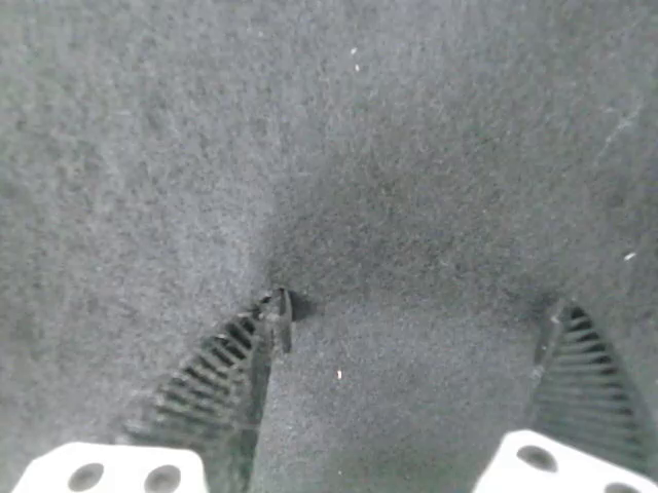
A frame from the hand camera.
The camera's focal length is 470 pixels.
(1) Which is the more distant of the point at (x=121, y=232) and the point at (x=386, y=391)? Return JSON.
Solution: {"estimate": "point at (x=386, y=391)"}
(2) How far away from the viewer does the point at (x=587, y=296) sit, in centimetres? Return JSON.
Solution: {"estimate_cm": 12.2}
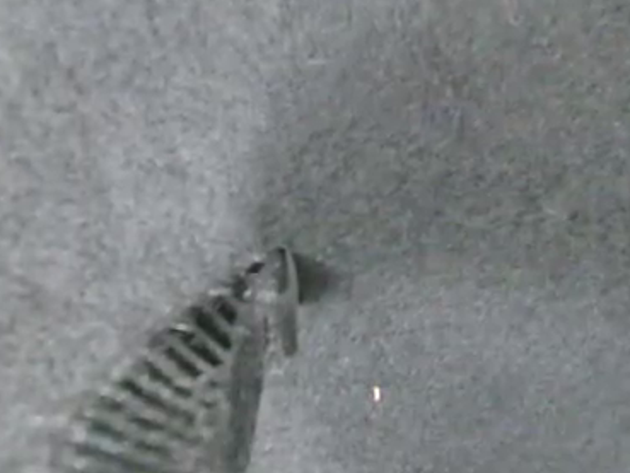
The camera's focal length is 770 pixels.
(3) How far away from the viewer does the point at (x=431, y=75) sit, in centimetres? Return JSON.
Solution: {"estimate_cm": 10.7}
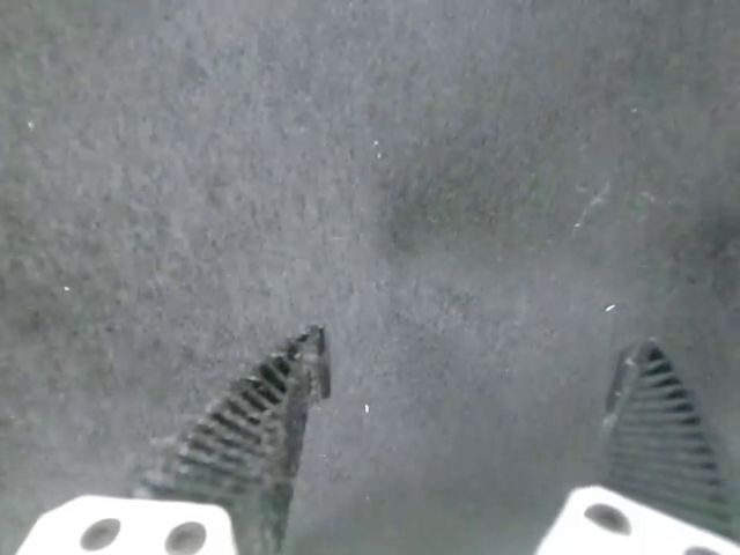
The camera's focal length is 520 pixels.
(4) How far away from the viewer does the point at (x=21, y=315) sit, in centimetres? Return JSON.
Solution: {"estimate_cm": 15.3}
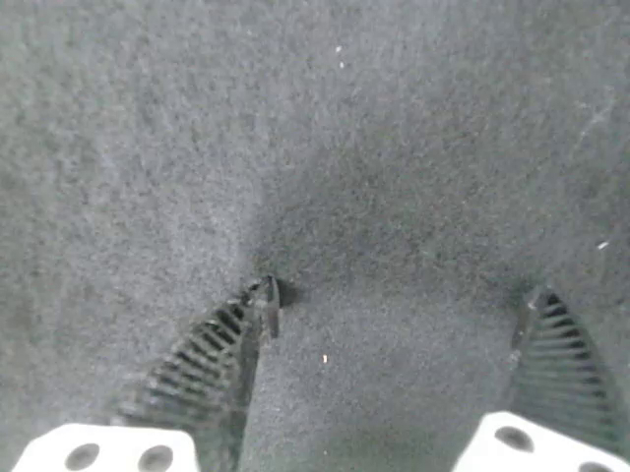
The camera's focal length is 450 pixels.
(5) How far away from the viewer does the point at (x=436, y=222) sit, in centimetres? Return JSON.
Solution: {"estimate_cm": 11.4}
